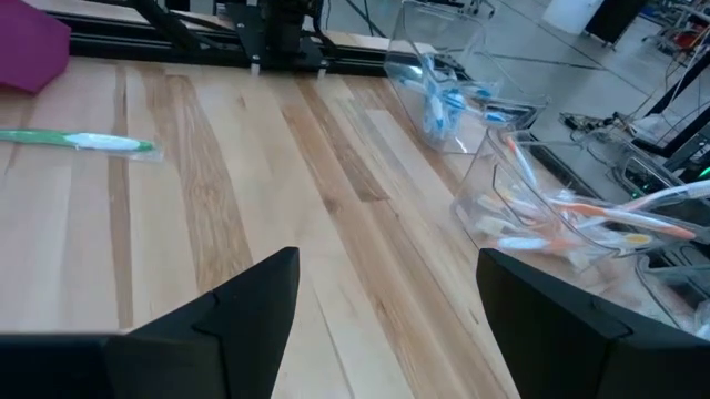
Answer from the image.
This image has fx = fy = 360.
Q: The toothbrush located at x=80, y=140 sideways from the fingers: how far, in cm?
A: 27.6 cm to the left.
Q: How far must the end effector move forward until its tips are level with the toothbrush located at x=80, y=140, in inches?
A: 9.7 in.
